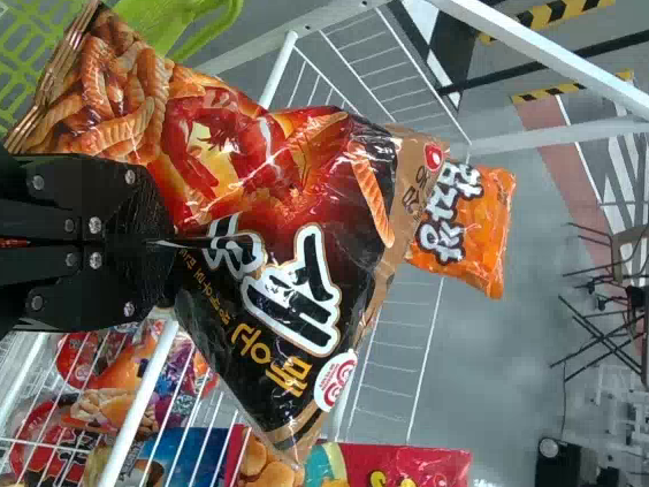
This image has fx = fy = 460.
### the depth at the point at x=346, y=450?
447 millimeters.

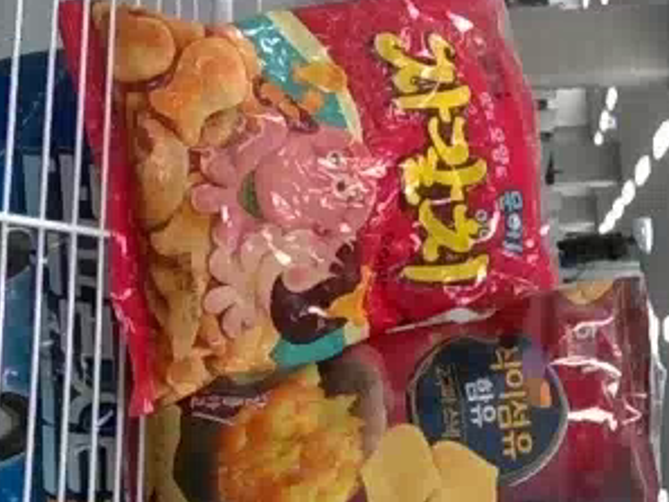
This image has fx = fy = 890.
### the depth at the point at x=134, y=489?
412 millimeters.

